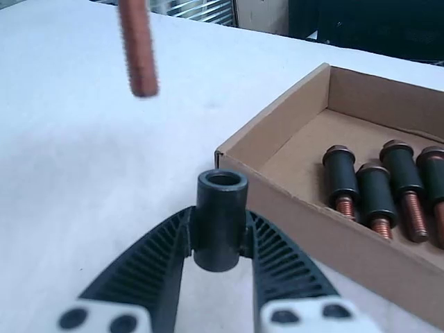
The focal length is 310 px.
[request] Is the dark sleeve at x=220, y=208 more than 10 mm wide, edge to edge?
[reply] Yes.
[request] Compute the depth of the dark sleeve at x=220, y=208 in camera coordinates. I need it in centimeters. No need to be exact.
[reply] That's 11 cm.
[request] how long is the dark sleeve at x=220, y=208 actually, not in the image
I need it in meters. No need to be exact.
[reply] Approximately 0.04 m.
